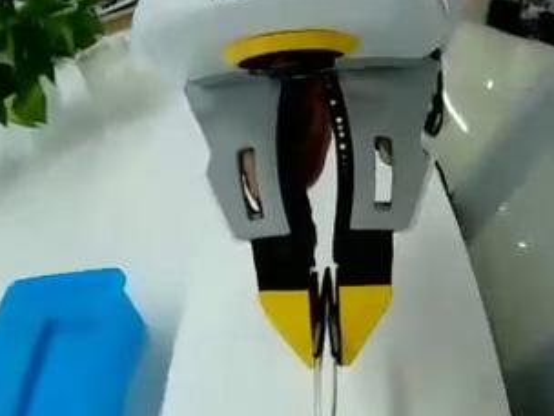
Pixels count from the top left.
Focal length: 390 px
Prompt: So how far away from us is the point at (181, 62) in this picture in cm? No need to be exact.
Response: 8 cm from the camera.

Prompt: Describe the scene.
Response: A grey and black two-fingered gripper reaches down over a white surface, with something thin and shiny between its tips. A blue object lies at the lower left, and green leaves show at the upper left. A shiny, pale grey area is on the right.

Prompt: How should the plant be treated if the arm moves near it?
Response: Avoid brushing its leaves

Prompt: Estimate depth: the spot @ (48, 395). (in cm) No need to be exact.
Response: It's about 23 cm away.

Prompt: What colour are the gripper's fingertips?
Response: Yellow

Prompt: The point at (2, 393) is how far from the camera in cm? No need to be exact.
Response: It's roughly 21 cm from the lens.

